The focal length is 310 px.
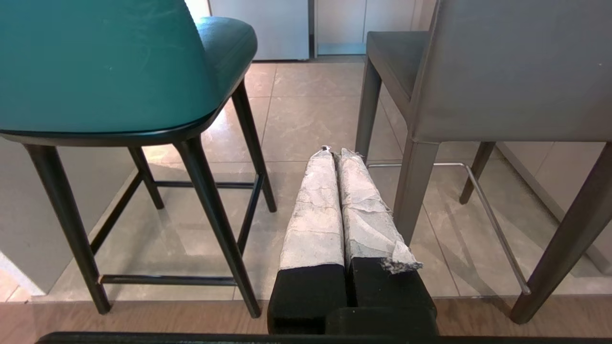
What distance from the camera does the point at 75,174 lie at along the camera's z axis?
0.971 metres

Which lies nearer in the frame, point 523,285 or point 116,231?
point 523,285

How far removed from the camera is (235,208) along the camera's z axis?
1121 mm

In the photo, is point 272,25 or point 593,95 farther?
point 272,25

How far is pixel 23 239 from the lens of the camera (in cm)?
79.1

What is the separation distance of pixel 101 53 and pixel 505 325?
1012 millimetres

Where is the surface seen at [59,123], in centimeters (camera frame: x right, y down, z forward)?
(-34.9, -7.1, 43.2)

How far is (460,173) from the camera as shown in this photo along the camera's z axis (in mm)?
1250

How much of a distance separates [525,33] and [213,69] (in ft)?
1.376

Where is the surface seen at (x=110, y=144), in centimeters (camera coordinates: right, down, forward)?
(-29.8, -4.5, 46.6)

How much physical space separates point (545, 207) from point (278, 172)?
0.994 m

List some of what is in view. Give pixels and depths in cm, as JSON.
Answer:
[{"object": "grey stool", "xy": [516, 71], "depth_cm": 39.1}, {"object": "teal stool", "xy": [95, 67], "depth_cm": 36.7}]

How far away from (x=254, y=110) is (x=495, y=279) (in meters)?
1.332

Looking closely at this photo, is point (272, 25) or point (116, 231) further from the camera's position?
point (272, 25)

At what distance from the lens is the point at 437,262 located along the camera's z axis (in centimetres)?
92.9

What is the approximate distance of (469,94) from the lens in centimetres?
41.1

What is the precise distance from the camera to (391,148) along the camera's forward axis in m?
1.405

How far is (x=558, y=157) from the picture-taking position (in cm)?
95.8
